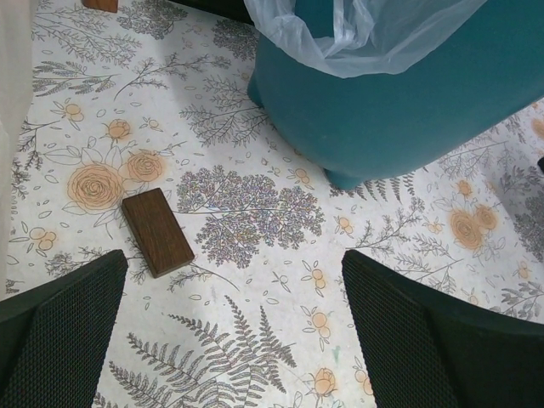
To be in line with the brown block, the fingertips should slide 6 cm to the left.
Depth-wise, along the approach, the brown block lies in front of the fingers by 7 cm.
